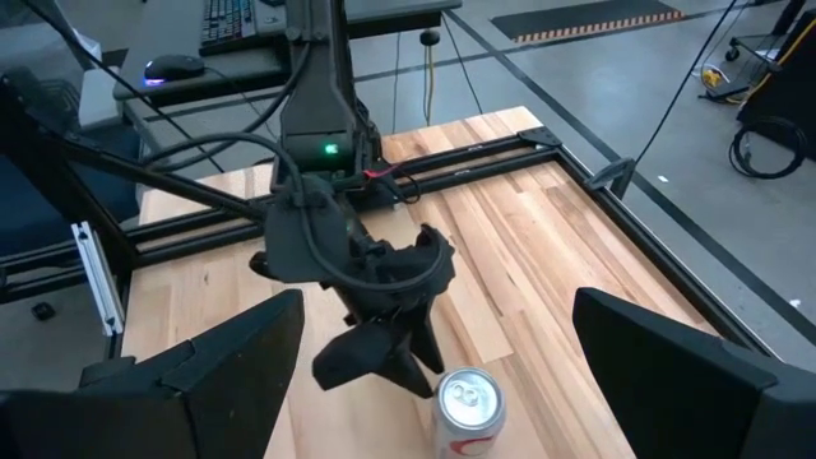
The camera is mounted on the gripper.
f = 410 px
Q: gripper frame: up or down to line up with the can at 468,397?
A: Shift down.
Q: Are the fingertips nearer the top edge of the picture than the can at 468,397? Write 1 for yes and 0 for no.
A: 1.
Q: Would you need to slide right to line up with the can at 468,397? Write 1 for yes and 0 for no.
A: 1
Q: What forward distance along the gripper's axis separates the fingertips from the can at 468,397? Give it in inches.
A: Something like 6.6 inches.
